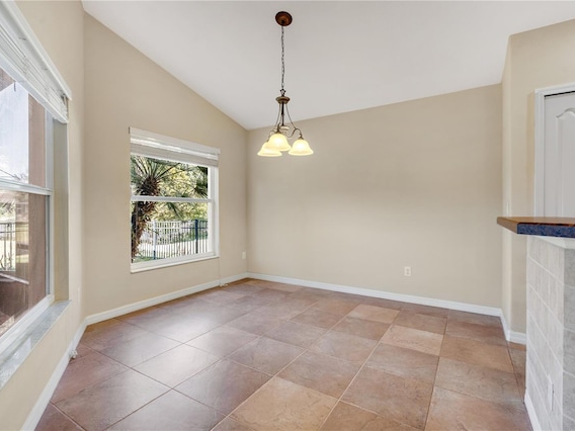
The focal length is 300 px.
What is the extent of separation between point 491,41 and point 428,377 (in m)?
2.90

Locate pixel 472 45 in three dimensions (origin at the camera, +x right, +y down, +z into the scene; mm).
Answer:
(1689, -1559, 2737)

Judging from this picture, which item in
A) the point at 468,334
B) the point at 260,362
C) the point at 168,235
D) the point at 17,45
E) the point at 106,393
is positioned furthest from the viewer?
the point at 168,235

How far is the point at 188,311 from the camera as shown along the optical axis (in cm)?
352

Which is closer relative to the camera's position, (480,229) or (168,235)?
(480,229)

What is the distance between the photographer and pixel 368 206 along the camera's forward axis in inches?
159

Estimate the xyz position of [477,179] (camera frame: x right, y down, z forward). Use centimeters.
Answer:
(213, -40, 336)

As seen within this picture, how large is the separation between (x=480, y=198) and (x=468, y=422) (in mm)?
2425

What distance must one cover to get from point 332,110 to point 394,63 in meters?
1.18

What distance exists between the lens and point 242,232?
5107 mm

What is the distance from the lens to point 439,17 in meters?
2.49

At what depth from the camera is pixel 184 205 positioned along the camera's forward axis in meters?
4.25

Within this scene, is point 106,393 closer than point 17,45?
No

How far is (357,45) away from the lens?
2.92 meters

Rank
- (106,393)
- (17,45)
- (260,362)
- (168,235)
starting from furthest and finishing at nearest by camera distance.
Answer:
1. (168,235)
2. (260,362)
3. (106,393)
4. (17,45)

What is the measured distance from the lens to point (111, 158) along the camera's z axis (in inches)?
130

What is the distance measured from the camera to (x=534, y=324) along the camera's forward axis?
5.44ft

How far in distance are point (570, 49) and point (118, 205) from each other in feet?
14.7

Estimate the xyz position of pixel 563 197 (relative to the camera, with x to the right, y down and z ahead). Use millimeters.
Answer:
(2271, -146, 2467)

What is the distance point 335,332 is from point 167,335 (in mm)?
1627

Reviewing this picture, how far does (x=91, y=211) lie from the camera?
312cm

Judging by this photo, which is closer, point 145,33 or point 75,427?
point 75,427

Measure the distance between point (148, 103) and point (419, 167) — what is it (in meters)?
3.41
